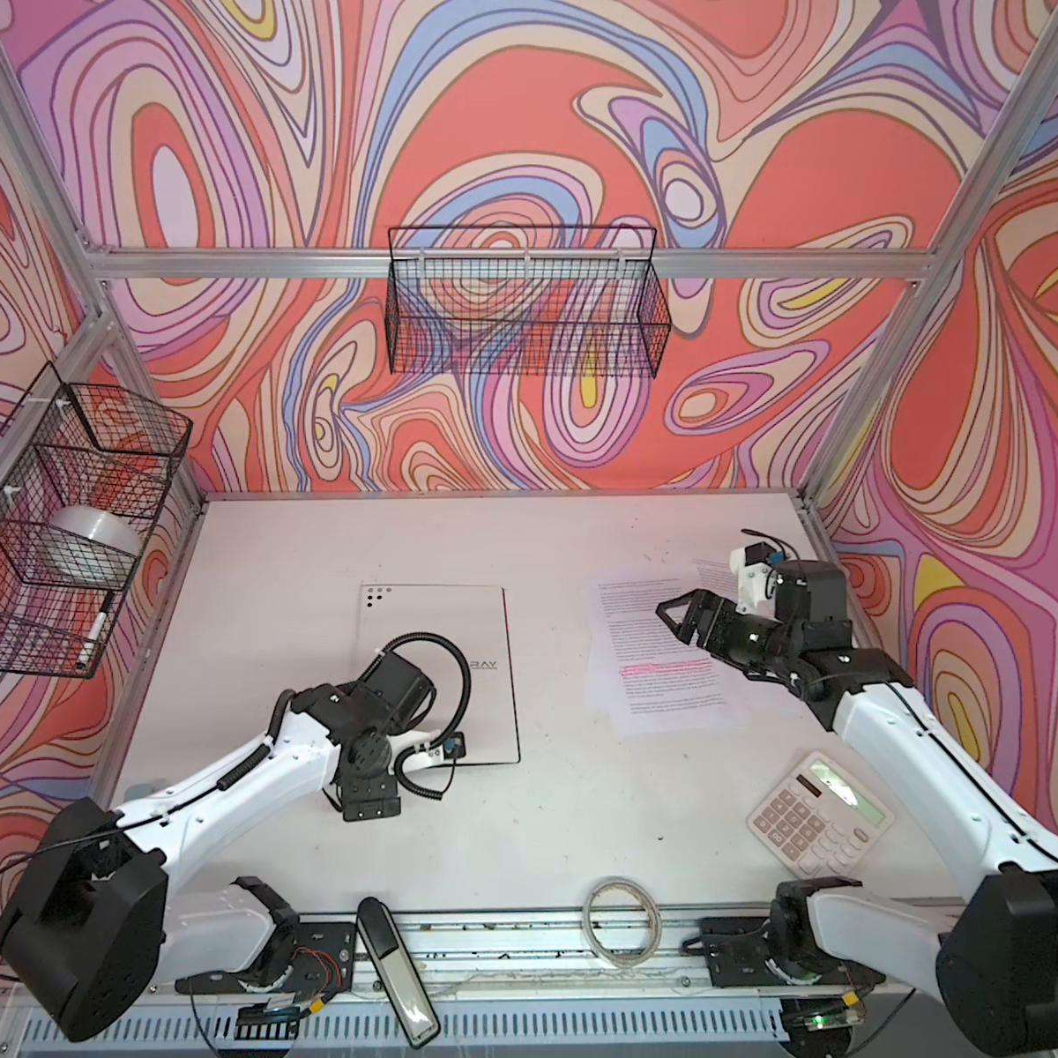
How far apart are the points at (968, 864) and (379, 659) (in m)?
0.519
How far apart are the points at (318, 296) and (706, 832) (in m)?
0.940
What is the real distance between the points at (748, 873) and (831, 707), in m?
0.354
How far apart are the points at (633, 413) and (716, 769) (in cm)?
61.4
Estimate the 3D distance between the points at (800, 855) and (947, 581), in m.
0.437
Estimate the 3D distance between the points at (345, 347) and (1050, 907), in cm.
102.6
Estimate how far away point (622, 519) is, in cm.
120.8
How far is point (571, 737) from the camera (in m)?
0.925
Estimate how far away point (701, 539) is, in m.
1.172
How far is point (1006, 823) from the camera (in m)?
0.447
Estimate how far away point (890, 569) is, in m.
1.056
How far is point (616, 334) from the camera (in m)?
1.050
